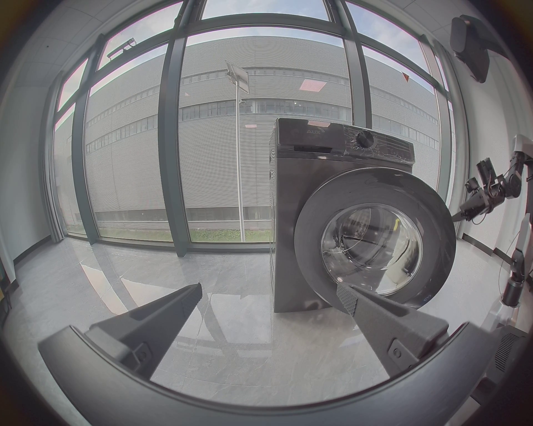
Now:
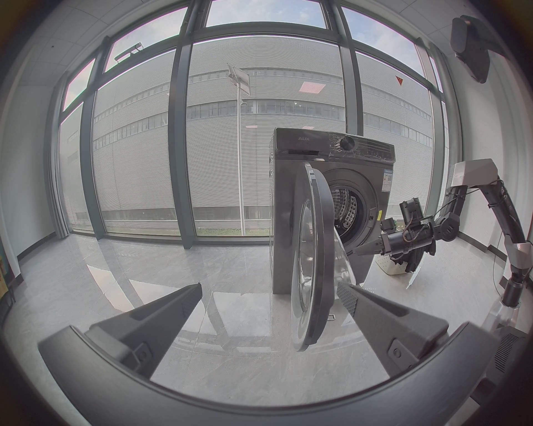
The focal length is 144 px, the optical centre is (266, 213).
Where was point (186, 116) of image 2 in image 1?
[182, 115]
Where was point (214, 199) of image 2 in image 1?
[209, 203]
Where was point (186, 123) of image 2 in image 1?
[182, 122]
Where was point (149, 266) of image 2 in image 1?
[140, 275]
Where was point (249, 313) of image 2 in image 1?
[248, 334]
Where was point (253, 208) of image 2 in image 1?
[252, 209]
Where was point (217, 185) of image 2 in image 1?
[213, 187]
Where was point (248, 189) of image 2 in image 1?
[246, 192]
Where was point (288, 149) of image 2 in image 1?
[293, 144]
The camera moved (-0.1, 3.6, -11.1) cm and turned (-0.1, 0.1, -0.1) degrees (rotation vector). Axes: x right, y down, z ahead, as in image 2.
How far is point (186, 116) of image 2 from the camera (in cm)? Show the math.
Match in image 1: (182, 115)
Lens distortion: too large to triangulate
Estimated depth ≈ 99.0 cm
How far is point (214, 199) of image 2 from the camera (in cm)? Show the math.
Match in image 1: (209, 203)
Lens distortion: small
Corrected for the turn = (209, 203) rotated by (0.1, -0.1, 0.1) degrees = (209, 203)
Parallax in x = 209 - 214 = -5 px, too small to triangulate
Estimated depth ≈ 122.9 cm
